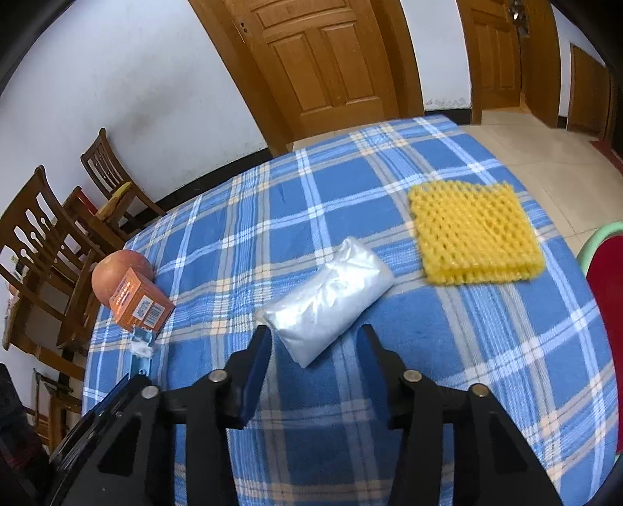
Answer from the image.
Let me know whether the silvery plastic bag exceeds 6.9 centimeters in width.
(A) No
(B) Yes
(A) No

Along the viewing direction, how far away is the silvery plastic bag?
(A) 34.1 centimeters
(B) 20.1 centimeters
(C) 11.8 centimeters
(C) 11.8 centimeters

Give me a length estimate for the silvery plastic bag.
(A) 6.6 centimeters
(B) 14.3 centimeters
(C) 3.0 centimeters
(A) 6.6 centimeters

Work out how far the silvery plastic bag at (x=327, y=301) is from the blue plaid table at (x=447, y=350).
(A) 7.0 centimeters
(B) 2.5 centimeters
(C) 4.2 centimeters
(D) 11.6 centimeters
(A) 7.0 centimeters

